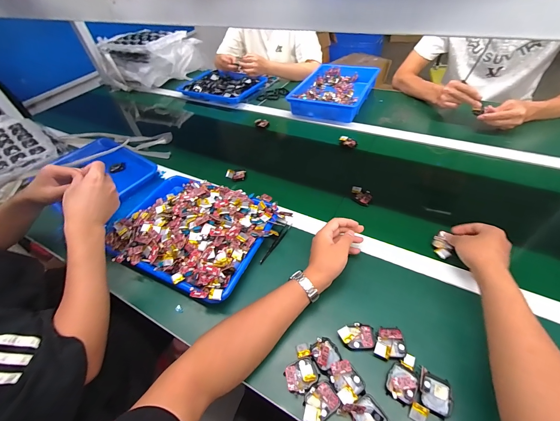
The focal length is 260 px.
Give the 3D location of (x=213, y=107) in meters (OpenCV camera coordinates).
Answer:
(-0.268, -0.411, 1.042)

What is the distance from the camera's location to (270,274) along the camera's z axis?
51.9cm

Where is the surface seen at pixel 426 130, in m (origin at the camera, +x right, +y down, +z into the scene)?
(0.487, -0.264, 0.865)

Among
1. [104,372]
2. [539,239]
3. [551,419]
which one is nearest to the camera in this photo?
[551,419]

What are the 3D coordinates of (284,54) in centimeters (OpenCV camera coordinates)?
(2.1, -68.3, 114.2)

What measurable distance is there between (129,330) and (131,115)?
113.5 centimetres

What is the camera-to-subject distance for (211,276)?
45.9 cm

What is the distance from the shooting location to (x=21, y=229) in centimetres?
55.6

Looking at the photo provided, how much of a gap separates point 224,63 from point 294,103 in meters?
0.408

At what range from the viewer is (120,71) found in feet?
3.619

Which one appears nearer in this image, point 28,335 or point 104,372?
point 28,335

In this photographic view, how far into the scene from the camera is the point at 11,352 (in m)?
0.323

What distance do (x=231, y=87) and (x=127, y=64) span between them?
19.51 inches

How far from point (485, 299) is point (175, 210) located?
56.3cm

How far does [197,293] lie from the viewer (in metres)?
0.451

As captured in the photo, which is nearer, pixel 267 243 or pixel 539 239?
pixel 267 243

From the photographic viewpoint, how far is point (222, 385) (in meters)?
0.344

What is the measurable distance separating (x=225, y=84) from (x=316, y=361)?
1011mm

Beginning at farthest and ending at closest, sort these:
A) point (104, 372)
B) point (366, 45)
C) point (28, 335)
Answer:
point (366, 45) → point (104, 372) → point (28, 335)

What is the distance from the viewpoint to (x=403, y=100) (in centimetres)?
91.3

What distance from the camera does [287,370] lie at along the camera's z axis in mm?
384

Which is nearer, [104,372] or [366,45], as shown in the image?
[104,372]
